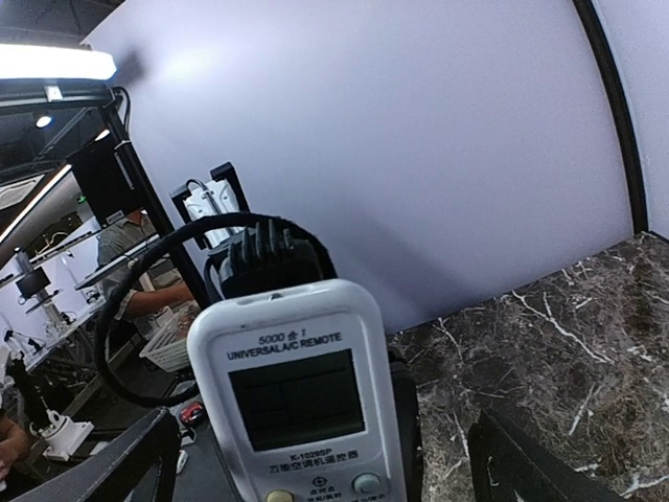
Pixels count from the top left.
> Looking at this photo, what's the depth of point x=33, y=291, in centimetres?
253.7
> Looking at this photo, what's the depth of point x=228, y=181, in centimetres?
43.4
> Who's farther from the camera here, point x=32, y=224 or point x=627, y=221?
point x=32, y=224
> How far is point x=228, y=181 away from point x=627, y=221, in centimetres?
83.0
